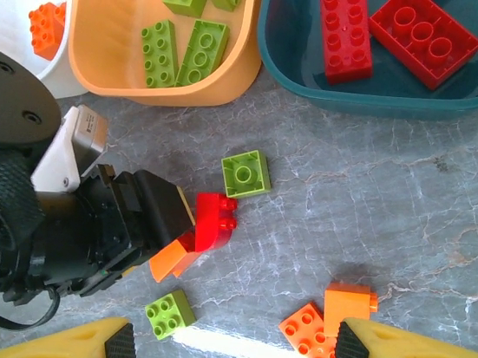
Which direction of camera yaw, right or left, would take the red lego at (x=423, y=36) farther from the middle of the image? left
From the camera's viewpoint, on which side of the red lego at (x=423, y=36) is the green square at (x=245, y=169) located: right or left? left
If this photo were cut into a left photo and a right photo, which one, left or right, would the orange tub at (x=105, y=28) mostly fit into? left
